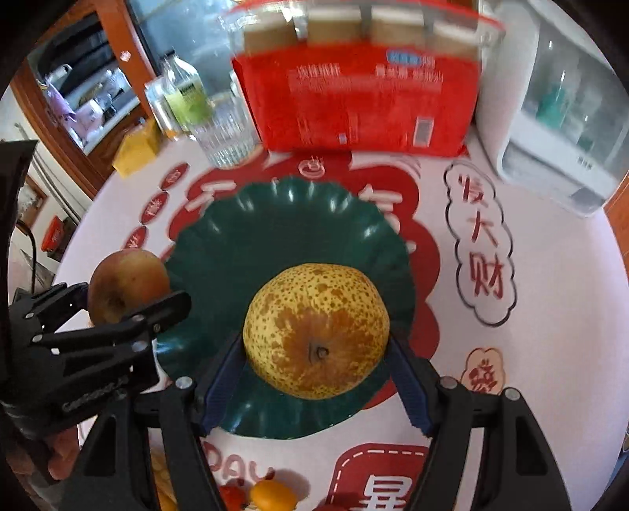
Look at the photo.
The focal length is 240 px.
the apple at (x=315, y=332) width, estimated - 6.6 centimetres
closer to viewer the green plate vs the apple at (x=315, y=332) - the apple
